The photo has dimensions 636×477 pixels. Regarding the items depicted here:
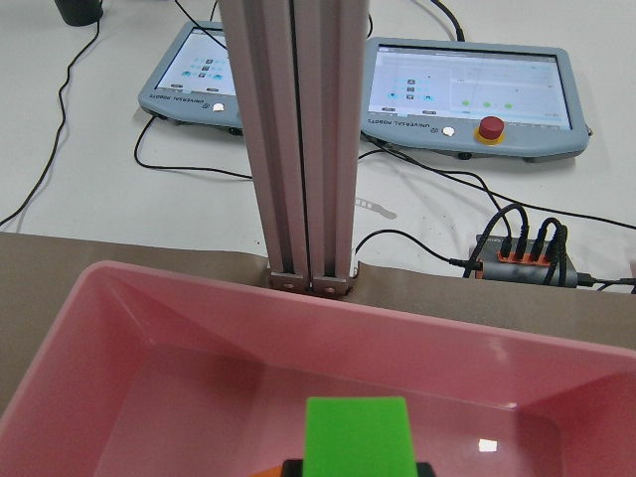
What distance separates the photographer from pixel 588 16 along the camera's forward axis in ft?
2.614

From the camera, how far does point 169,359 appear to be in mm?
342

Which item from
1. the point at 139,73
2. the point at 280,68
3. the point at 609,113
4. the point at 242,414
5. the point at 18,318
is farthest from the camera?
the point at 139,73

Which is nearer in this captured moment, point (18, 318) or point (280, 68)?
point (280, 68)

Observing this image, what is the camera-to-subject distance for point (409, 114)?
0.615m

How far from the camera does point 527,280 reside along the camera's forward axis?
1.530 ft

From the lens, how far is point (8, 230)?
1.820ft

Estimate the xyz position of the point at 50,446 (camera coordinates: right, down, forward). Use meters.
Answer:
(-0.151, 0.118, 0.257)

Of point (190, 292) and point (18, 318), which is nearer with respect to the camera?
point (190, 292)

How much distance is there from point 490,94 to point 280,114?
498 mm

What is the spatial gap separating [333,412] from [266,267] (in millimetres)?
244

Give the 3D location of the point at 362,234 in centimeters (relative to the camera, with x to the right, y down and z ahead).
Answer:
(5.0, -0.4, 54.0)

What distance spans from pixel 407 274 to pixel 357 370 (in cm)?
10.0

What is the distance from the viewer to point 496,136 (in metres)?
0.570

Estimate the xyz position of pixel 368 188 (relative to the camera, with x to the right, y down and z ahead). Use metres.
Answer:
(0.062, -0.062, 0.581)

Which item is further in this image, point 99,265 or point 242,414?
point 242,414

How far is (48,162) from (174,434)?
0.471 meters

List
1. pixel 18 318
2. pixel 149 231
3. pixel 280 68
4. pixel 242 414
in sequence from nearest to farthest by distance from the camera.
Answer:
pixel 280 68
pixel 242 414
pixel 18 318
pixel 149 231

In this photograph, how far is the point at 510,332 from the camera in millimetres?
248

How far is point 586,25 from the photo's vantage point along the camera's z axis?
781 millimetres

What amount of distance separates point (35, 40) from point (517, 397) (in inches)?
35.95

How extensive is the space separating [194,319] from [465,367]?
0.583 ft

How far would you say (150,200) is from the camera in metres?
0.577
